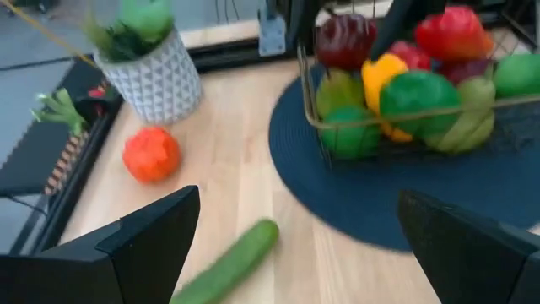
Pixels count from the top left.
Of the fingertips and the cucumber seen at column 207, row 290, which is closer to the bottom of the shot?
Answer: the cucumber seen at column 207, row 290
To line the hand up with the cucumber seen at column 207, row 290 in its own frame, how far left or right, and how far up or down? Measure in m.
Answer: 0.075 m to the left and 0.164 m down
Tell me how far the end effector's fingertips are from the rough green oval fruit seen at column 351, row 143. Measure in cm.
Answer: about 21.1 cm
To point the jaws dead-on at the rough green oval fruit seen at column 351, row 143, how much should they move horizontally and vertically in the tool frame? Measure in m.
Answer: 0.077 m to the right and 0.036 m down
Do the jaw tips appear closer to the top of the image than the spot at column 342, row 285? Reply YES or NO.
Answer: YES
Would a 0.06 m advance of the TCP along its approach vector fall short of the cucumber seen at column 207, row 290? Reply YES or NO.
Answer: YES
